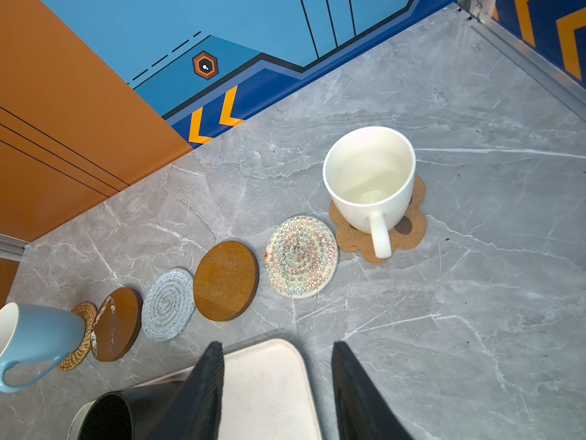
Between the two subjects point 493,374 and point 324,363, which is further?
point 324,363

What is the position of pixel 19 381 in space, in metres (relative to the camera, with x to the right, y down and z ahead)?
(-0.525, 0.290, 0.456)

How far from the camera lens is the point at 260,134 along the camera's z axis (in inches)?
18.32

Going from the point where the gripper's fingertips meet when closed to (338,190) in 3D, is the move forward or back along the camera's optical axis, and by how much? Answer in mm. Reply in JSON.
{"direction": "forward", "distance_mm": 173}

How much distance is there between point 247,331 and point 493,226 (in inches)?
12.15

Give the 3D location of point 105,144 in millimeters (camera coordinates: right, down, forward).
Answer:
(-397, -150, 498)

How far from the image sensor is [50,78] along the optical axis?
1.253ft

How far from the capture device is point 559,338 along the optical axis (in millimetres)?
226

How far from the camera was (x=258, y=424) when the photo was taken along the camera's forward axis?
279 millimetres

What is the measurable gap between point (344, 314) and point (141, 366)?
0.315 m

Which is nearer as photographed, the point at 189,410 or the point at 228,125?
the point at 189,410

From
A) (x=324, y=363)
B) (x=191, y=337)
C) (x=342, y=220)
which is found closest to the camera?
(x=324, y=363)

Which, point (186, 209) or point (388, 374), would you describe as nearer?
point (388, 374)

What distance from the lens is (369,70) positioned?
0.423 metres

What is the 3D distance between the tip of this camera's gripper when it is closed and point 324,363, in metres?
0.215

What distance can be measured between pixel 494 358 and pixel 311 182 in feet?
0.892

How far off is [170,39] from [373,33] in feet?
1.166

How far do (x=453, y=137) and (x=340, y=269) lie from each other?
0.216 meters

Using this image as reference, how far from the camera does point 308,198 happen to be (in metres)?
0.371

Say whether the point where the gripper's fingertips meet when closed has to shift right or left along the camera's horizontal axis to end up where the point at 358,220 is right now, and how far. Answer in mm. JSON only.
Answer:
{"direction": "right", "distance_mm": 69}

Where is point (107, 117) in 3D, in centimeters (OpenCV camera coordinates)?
(-35.9, -18.6, 45.5)

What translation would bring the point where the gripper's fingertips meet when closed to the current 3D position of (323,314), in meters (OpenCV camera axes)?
(0.042, 0.057, 0.206)

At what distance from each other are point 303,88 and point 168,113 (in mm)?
273

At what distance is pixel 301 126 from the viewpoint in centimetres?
43.2

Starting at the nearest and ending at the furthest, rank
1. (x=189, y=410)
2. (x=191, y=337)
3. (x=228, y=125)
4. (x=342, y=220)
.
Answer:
(x=189, y=410) → (x=342, y=220) → (x=191, y=337) → (x=228, y=125)

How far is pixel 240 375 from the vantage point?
1.005ft

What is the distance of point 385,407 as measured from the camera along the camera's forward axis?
0.218ft
